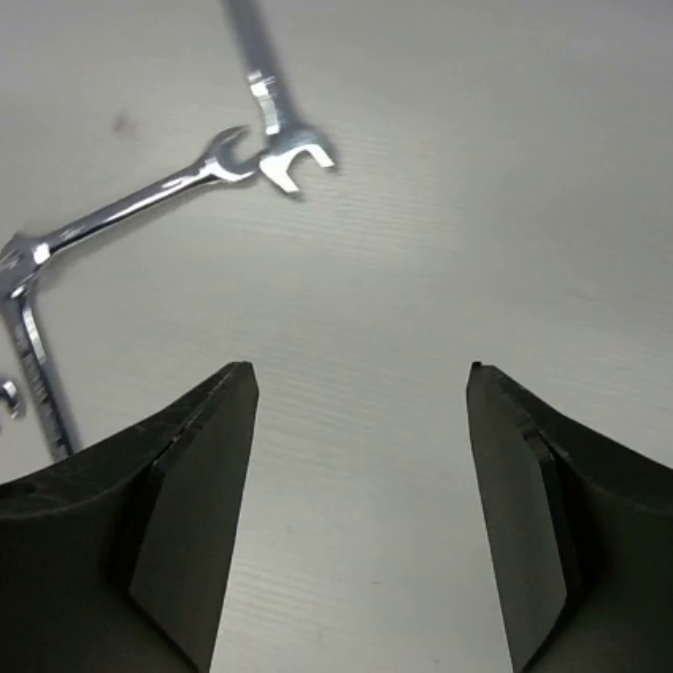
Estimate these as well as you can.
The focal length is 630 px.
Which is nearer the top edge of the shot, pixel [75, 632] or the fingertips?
the fingertips
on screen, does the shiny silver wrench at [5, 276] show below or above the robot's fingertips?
above
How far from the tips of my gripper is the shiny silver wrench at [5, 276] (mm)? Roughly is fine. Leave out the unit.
262
